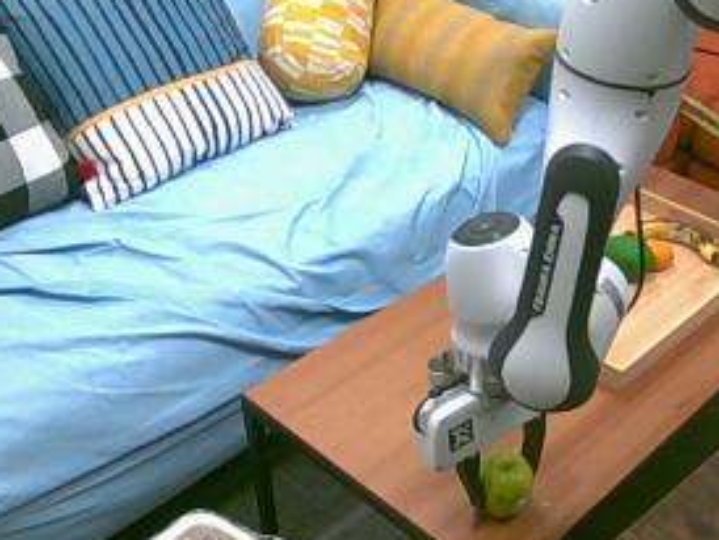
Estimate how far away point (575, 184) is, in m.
0.848
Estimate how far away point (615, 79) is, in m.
0.830
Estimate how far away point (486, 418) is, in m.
1.091
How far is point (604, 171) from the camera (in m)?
0.839
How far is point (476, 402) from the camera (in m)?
1.071
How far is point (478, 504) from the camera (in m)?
1.151
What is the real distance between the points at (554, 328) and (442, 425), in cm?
21.0
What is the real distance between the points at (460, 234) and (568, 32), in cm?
23.7
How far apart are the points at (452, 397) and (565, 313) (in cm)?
21.9
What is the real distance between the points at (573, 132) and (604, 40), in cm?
7.8
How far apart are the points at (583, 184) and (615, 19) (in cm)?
13.1
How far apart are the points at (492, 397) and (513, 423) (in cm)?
5.9
